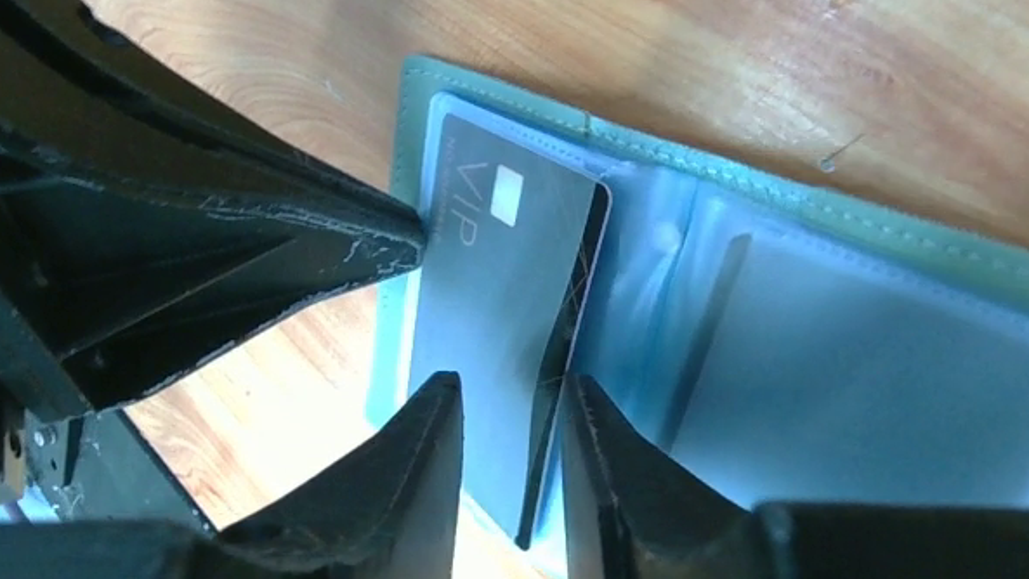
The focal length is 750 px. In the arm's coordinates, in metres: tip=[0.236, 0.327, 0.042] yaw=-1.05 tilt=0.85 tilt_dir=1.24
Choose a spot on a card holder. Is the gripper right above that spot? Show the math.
Card holder: at (859, 356)
Where the gripper would land: (531, 364)
Gap right in the picture ≈ 0.065 m
Gap up in the picture ≈ 0.015 m
Picture right, in the arm's axes = (cos(yaw), sin(yaw)) = (cos(-1.05), sin(-1.05)) = (0.498, -0.867)
Picture up, in the arm's axes = (-sin(yaw), cos(yaw)) = (0.867, 0.498)
Move = gap right × picture right + gap up × picture up = 0.065 × (0.498, -0.867) + 0.015 × (0.867, 0.498) = (0.045, -0.049) m
Goal = tip + move = (0.236, 0.327) + (0.045, -0.049) = (0.281, 0.278) m
Distance to move = √(0.045² + (-0.049)²) = 0.067 m
Lined up (within 0.02 m)? 0.067 ≥ 0.02, so no
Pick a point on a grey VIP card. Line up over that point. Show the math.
Grey VIP card: at (517, 210)
Where the gripper would land: (531, 364)
Gap right in the picture ≈ -0.004 m
Gap up in the picture ≈ 0.033 m
Picture right, in the arm's axes = (cos(yaw), sin(yaw)) = (cos(-1.05), sin(-1.05)) = (0.498, -0.867)
Picture up, in the arm's axes = (-sin(yaw), cos(yaw)) = (0.867, 0.498)
Move = gap right × picture right + gap up × picture up = -0.004 × (0.498, -0.867) + 0.033 × (0.867, 0.498) = (0.027, 0.020) m
Goal = tip + move = (0.236, 0.327) + (0.027, 0.020) = (0.263, 0.347) m
Distance to move = √(0.027² + 0.020²) = 0.034 m
Lined up to begin with (within 0.02 m)? 0.034 ≥ 0.02, so no
